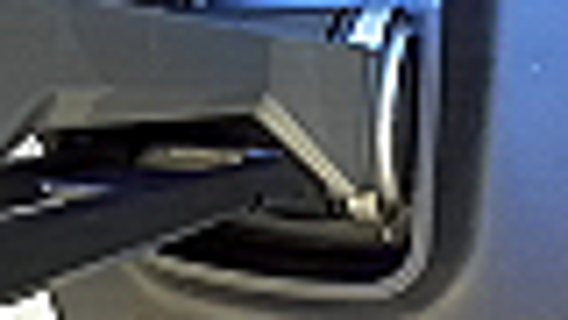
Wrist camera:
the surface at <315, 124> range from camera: 269 millimetres.
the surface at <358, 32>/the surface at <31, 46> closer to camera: The surface at <31, 46>.
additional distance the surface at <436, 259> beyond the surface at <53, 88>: 205 millimetres.
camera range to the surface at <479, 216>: 307 millimetres.
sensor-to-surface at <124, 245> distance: 171 millimetres.
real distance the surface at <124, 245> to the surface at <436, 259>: 190 millimetres.
